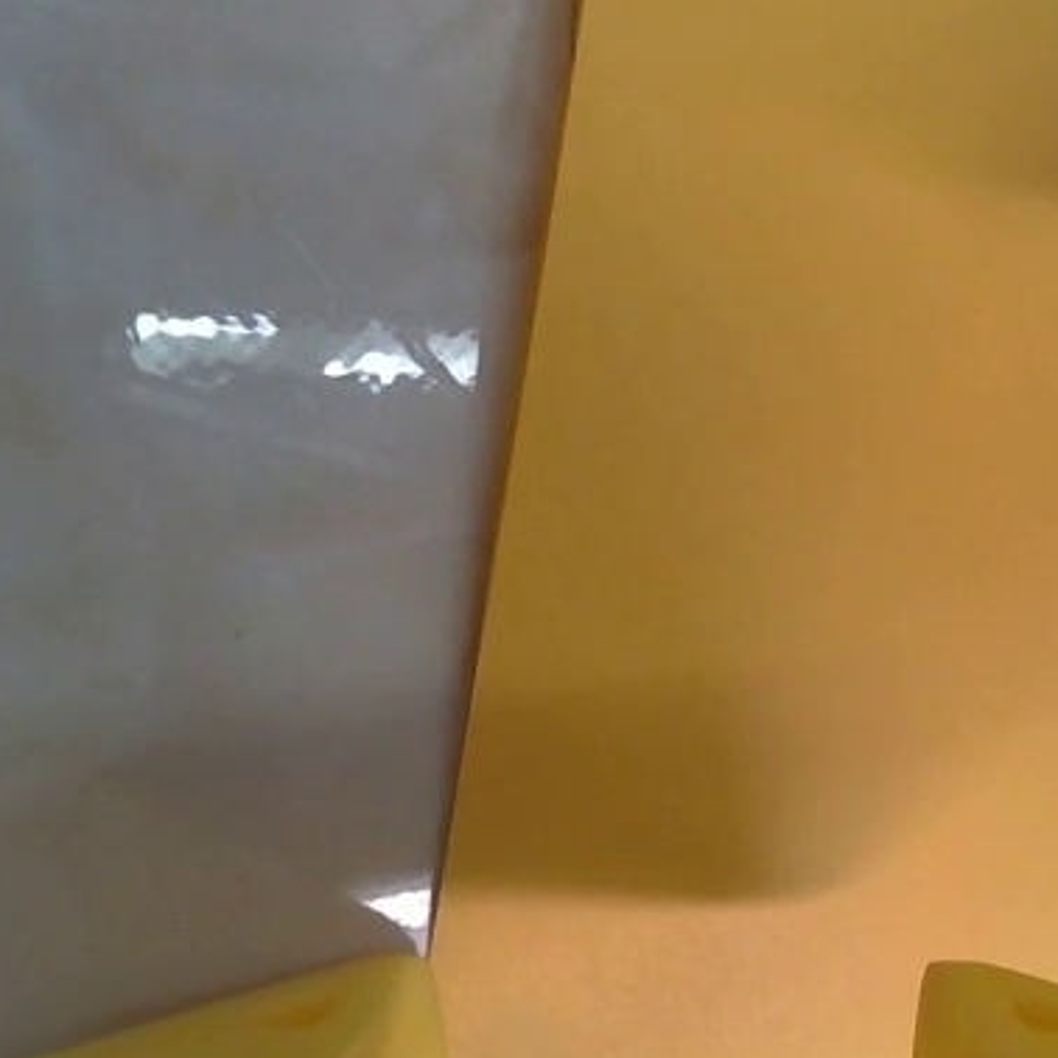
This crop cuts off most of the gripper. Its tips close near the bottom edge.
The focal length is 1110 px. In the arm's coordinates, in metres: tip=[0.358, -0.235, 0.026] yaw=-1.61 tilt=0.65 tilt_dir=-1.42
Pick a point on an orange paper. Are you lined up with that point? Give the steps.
Orange paper: at (824, 631)
Going straight down, the gripper lands at: (604, 946)
Gap right in the picture: about 0.025 m
Gap up in the picture: about 0.026 m
Picture right, in the arm's axes = (cos(yaw), sin(yaw)) = (cos(-1.61), sin(-1.61)) = (-0.039, -0.999)
Picture up, in the arm's axes = (-sin(yaw), cos(yaw)) = (0.999, -0.039)
Move = gap right * picture right + gap up * picture up = 0.025 * (-0.039, -0.999) + 0.026 * (0.999, -0.039) = (0.025, -0.026) m
Target = tip + move = (0.358, -0.235) + (0.025, -0.026) = (0.383, -0.261) m
Distance to move = sqrt(0.025^2 + (-0.026)^2) = 0.036 m
Lined up (within 0.02 m)? 0.036 >= 0.02, so no
